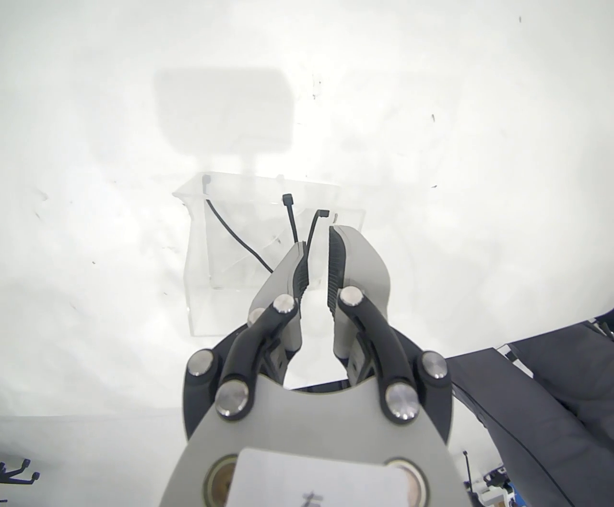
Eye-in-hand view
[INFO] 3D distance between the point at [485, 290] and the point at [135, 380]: 360 mm
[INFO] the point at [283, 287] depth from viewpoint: 98 mm
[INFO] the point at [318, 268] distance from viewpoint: 184 mm
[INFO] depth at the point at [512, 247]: 210 mm
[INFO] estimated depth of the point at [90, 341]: 178 mm
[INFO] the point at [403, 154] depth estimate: 151 mm
